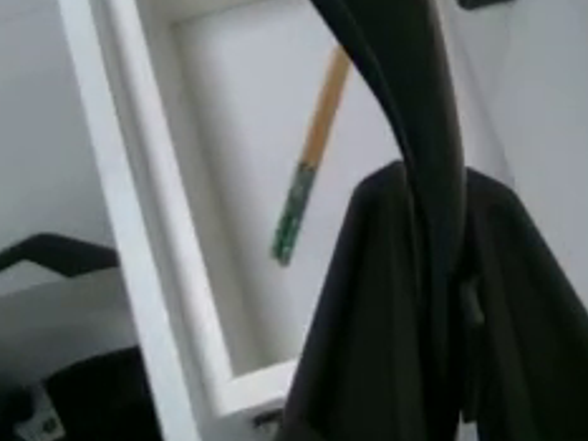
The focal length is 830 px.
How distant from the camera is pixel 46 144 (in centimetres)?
95.6

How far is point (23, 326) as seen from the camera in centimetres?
70.8

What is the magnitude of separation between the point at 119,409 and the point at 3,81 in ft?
1.48

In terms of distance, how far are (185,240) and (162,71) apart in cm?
11.9

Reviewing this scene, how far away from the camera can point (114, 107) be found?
439mm

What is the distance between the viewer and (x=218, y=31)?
0.61 metres

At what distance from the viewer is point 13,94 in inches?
38.44

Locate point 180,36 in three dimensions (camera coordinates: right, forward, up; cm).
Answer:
(-8.3, 61.8, 13.6)

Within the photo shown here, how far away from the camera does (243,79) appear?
1.987 feet

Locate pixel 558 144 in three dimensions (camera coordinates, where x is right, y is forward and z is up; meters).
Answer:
(0.102, 0.310, 0.029)

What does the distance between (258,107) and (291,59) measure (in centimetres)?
4.2

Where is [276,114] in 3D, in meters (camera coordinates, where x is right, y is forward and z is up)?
(-0.012, 0.594, 0.076)

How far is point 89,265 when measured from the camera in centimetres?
74.2

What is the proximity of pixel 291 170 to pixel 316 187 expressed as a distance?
23 mm

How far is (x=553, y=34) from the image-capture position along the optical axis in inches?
11.21

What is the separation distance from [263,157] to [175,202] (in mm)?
144

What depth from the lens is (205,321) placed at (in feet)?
1.45
